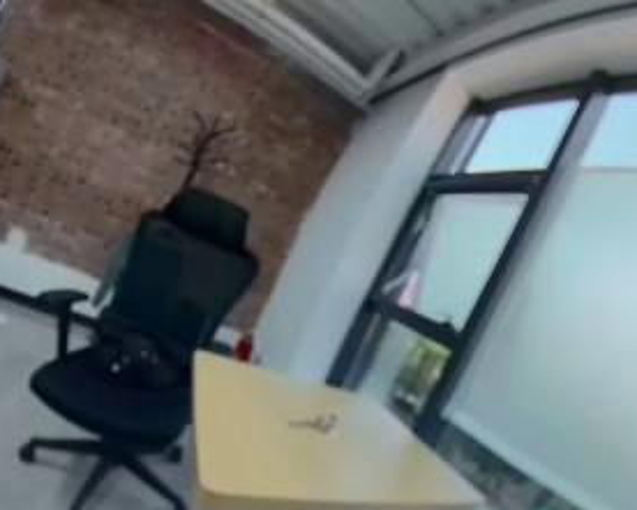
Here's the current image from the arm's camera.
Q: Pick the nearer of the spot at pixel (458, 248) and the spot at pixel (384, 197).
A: The spot at pixel (458, 248)
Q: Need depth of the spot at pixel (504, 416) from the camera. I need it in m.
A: 1.07 metres
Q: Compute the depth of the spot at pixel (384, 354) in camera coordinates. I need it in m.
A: 2.15 metres
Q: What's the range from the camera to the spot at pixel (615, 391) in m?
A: 0.76 metres
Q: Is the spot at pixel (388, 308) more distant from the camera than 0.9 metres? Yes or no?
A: Yes
